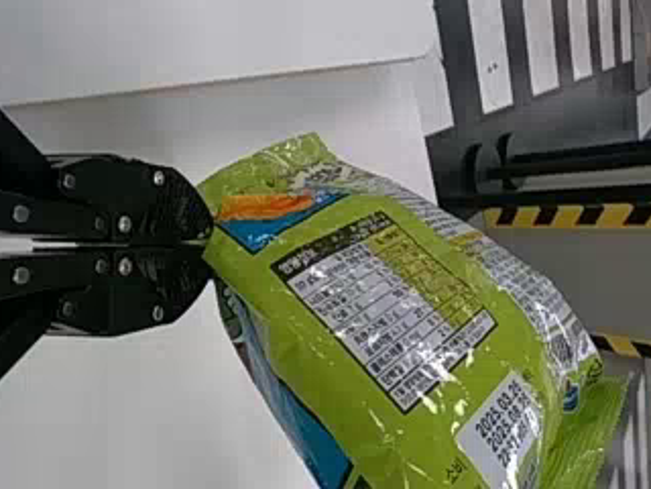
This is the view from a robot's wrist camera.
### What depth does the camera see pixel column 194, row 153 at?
Roughly 0.346 metres.

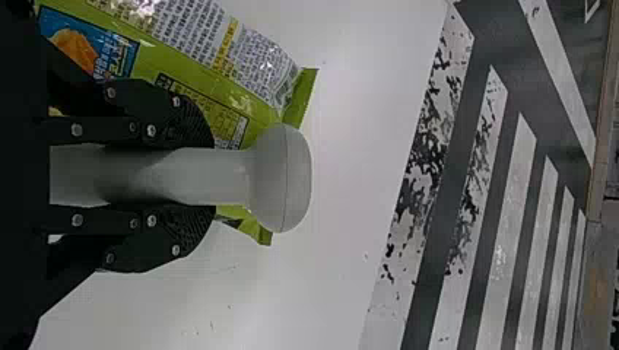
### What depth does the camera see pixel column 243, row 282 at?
Roughly 0.300 metres.

